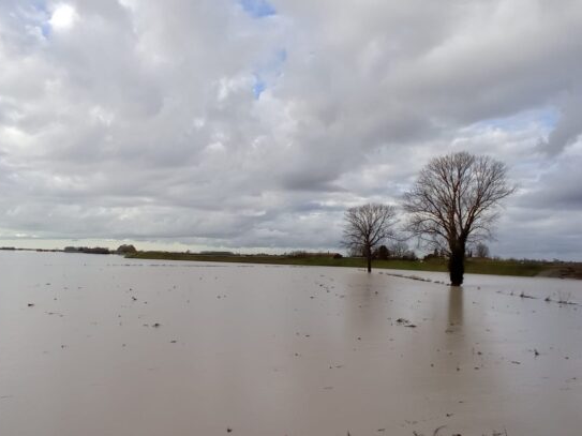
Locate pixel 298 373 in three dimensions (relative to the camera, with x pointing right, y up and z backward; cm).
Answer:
(13, -268, -904)

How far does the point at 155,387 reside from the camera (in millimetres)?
7914

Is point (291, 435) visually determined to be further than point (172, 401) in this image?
No

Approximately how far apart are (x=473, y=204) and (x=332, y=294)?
50.5 ft

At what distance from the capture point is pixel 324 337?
12776 mm

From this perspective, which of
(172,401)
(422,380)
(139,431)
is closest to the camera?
(139,431)

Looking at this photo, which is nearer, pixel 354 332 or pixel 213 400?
pixel 213 400

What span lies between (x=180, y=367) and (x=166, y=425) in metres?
3.01

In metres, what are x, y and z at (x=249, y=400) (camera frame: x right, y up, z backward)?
(-0.59, -2.58, -7.41)

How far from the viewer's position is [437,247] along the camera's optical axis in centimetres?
3794

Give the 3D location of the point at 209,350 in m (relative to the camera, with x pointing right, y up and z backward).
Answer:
(-1.69, -2.75, -10.78)

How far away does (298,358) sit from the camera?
10283 millimetres

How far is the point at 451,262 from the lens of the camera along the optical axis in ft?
121

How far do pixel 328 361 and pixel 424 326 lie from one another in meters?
6.39

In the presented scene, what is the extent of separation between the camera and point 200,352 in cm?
1056

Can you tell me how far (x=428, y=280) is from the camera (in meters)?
45.8

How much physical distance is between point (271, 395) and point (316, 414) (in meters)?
1.00

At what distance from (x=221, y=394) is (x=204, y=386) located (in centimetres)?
54

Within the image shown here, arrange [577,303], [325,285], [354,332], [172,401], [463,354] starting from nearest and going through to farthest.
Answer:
[172,401] → [463,354] → [354,332] → [577,303] → [325,285]

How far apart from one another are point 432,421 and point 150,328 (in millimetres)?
8754

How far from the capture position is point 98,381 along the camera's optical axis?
26.6ft

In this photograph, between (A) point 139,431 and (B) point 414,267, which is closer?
(A) point 139,431

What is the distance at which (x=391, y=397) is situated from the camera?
7670mm
